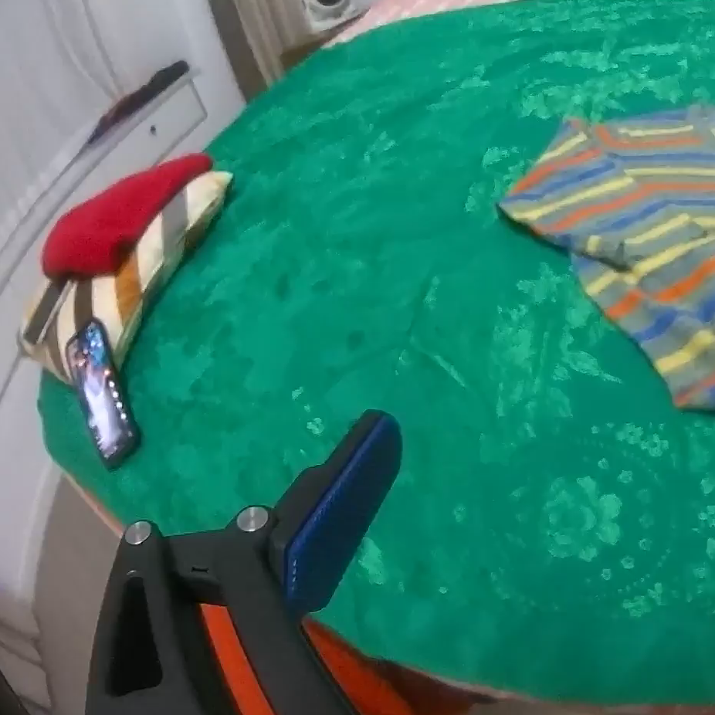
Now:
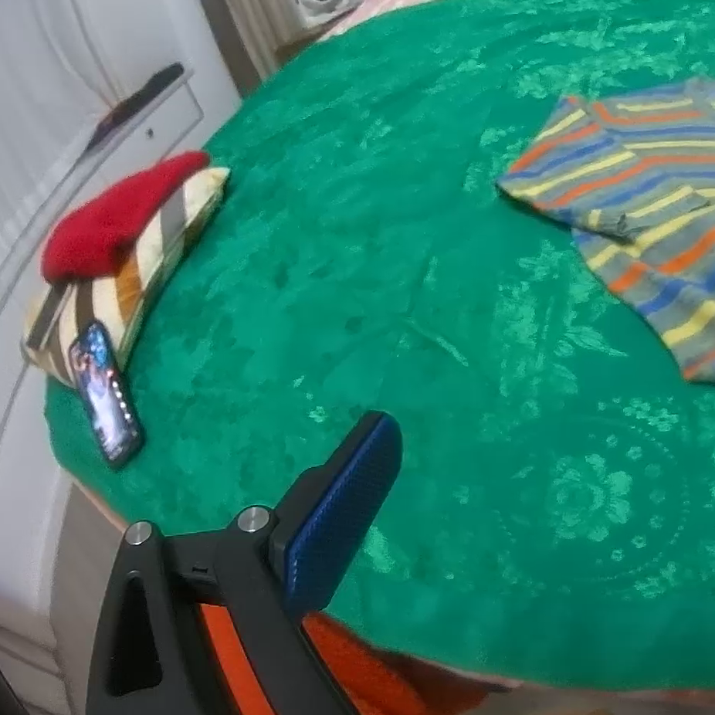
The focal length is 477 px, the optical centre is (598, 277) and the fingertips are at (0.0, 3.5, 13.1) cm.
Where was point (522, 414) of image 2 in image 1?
[518, 436]
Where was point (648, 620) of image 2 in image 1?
[637, 638]
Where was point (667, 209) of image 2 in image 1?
[665, 237]
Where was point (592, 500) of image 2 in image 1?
[583, 521]
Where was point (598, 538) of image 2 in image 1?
[587, 558]
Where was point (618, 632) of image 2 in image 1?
[608, 649]
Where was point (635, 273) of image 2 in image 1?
[632, 301]
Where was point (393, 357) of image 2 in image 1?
[393, 374]
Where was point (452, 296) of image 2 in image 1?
[453, 317]
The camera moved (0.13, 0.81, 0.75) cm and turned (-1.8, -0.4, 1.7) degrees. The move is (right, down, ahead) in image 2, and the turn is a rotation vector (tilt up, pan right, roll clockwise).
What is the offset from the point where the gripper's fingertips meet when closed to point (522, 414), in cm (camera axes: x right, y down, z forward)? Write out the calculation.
Same point in image 1: (518, 436)
Lens distortion: small
Corrected for the turn = (518, 436) rotated by (1.8, 0.4, -1.7) degrees = (527, 422)
Parallax in y = 422 - 414 = 8 px, too small to triangulate
Depth ≈ 27.0 cm
Right of the camera ≈ -4.5 cm
Down from the camera ≈ 8.0 cm
From the fingertips = (right, down, depth) - fingertips = (-4.5, 8.0, 27.0) - (0.0, 3.5, 13.1) = (-4.5, 4.5, 13.9) cm
Between the fingers? no
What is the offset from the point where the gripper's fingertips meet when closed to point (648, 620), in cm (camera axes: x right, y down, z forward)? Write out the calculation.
Same point in image 1: (637, 638)
Lens distortion: too large to triangulate
Depth ≈ 18.5 cm
Right of the camera ≈ 2.4 cm
Down from the camera ≈ 16.5 cm
From the fingertips = (right, down, depth) - fingertips = (2.4, 16.5, 18.5) - (0.0, 3.5, 13.1) = (2.4, 13.0, 5.4) cm
Between the fingers? no
